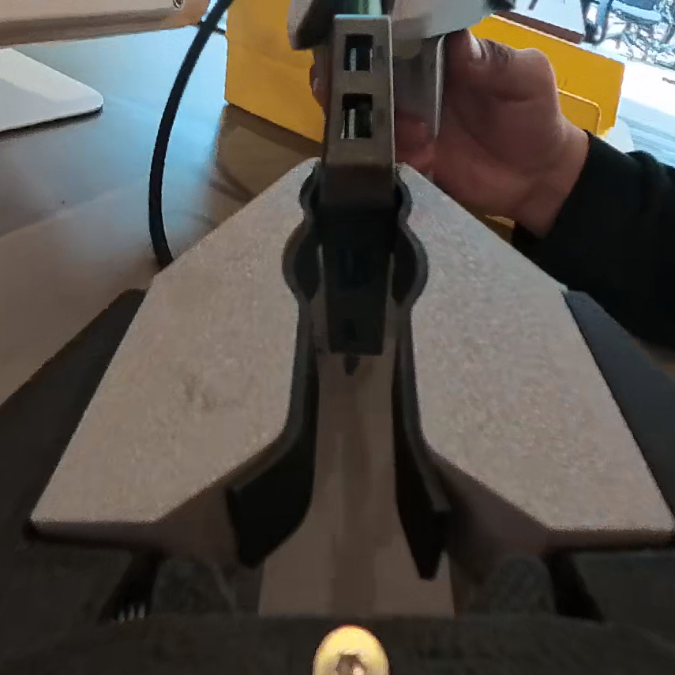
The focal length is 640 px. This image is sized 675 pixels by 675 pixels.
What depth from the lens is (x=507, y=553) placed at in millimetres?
70

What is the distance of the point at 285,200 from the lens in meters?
0.114

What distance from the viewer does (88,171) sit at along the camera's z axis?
35.5cm

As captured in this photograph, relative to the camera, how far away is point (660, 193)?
0.327 meters

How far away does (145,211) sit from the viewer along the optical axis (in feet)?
1.114

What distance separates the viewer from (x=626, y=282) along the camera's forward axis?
1.111 feet

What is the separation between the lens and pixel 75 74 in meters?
0.458

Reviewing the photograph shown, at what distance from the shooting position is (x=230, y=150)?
423 mm
